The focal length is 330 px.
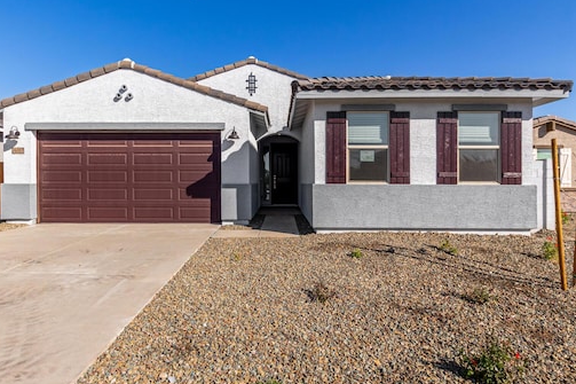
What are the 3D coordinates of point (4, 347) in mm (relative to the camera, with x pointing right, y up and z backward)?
(-2433, -1326, -2815)

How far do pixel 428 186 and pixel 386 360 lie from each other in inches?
216

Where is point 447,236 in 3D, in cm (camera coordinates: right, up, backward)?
(338, -93, -710)

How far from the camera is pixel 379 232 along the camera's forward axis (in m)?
7.46

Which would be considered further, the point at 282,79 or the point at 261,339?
the point at 282,79

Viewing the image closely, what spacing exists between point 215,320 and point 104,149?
7625mm

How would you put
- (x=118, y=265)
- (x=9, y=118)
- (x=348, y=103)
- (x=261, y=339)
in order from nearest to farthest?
1. (x=261, y=339)
2. (x=118, y=265)
3. (x=348, y=103)
4. (x=9, y=118)

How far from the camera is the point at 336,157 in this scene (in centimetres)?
737

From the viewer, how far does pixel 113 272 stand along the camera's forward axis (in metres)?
4.88

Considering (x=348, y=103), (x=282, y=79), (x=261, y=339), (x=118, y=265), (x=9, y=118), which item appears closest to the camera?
(x=261, y=339)

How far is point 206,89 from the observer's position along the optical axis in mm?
8938

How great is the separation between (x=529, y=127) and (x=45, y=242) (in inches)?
425

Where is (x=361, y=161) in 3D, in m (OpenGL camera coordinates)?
(1.68, 0.73, -7.51)

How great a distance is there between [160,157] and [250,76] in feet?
21.1

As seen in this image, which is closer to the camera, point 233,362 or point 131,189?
point 233,362

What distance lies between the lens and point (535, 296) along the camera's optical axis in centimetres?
402

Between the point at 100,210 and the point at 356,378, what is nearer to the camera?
the point at 356,378

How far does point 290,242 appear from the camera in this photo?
683cm

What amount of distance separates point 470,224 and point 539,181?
7.81 feet

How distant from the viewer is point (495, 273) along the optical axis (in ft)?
16.0

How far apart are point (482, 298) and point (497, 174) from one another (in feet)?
15.7

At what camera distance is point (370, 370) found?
2525 mm

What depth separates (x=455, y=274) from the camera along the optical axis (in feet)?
15.7
